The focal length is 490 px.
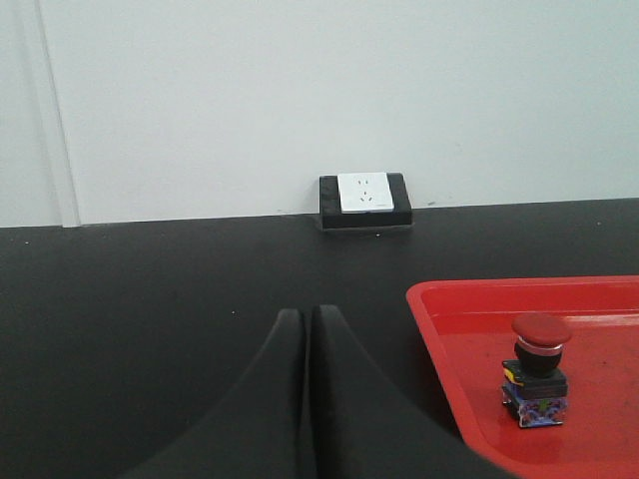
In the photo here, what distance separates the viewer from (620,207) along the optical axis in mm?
853

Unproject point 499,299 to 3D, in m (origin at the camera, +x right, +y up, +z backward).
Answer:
(0.195, -0.085, -0.512)

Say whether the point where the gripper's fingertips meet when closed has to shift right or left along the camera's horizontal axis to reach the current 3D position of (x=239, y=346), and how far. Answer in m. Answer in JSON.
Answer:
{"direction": "left", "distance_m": 0.069}

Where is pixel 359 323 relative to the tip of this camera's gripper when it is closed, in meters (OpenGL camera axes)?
(0.051, -0.080, -0.387)

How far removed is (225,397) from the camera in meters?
0.079

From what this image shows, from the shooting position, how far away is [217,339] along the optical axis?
0.492m

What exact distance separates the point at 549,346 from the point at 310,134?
22.66 inches

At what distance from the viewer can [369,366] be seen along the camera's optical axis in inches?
3.53

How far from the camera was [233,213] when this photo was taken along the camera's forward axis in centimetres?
87.6

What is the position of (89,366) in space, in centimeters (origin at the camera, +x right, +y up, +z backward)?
(-20.3, -13.7, -45.6)

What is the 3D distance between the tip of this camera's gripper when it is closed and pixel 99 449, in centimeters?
31.2

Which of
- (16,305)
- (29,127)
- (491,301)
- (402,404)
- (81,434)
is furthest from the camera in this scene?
(29,127)

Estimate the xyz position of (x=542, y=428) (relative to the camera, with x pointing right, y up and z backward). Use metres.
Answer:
(0.166, -0.152, -0.357)

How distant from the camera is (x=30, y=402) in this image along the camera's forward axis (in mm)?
409

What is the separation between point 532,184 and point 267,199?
0.474m

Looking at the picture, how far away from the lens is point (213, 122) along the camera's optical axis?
82.7cm

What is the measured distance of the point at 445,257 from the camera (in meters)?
0.670

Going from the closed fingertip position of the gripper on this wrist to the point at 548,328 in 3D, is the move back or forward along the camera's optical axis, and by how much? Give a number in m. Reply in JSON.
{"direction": "forward", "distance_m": 0.225}

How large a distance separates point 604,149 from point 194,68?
0.718 m

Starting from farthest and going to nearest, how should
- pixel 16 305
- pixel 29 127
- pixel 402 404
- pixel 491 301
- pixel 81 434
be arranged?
pixel 29 127, pixel 16 305, pixel 491 301, pixel 81 434, pixel 402 404

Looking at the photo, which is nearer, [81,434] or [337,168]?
[81,434]

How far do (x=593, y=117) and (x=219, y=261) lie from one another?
67.8cm

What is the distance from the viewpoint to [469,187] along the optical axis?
883 mm

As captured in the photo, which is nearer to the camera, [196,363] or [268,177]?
[196,363]

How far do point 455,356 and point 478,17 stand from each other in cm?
58.5

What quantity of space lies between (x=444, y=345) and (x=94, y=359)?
0.327 m

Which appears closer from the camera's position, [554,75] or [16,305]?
[16,305]
